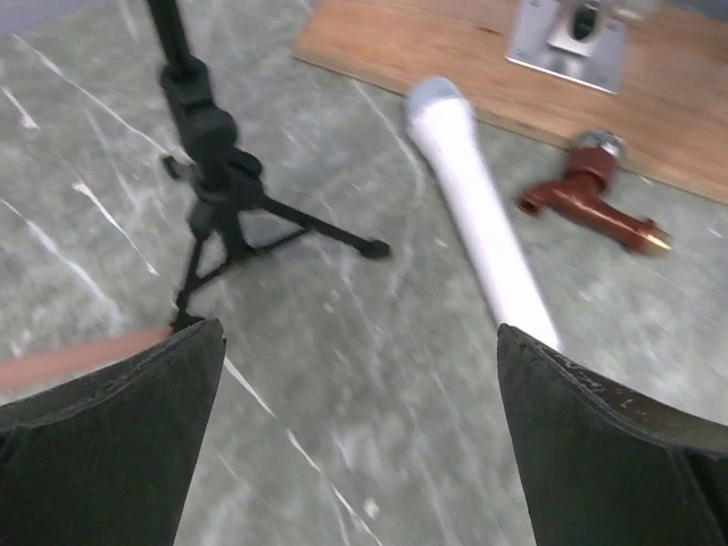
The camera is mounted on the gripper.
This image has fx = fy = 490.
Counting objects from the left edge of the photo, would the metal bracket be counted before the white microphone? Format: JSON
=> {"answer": "no"}
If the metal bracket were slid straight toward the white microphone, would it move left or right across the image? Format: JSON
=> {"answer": "left"}
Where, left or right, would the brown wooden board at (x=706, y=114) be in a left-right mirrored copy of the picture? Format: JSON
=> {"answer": "left"}
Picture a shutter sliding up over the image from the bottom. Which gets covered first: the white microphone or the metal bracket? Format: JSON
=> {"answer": "the white microphone"}
